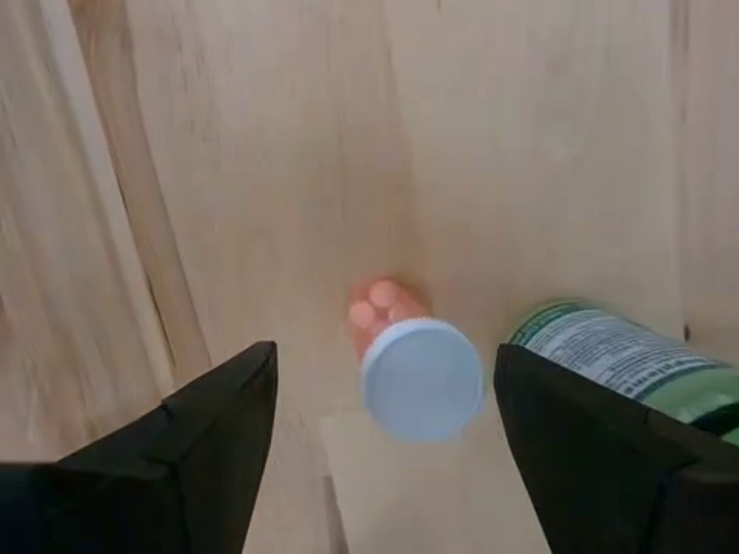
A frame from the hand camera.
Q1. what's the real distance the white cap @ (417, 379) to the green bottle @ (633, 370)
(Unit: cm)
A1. about 5.7 centimetres

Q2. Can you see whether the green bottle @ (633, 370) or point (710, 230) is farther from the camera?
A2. point (710, 230)

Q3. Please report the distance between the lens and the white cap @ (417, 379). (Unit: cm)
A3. about 12.0 centimetres

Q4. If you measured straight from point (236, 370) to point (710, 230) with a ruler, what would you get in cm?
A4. about 18.0 centimetres

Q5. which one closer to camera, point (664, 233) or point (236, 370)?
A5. point (236, 370)

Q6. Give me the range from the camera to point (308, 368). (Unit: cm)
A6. about 17.4 centimetres

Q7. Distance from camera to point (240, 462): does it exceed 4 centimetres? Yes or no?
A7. yes

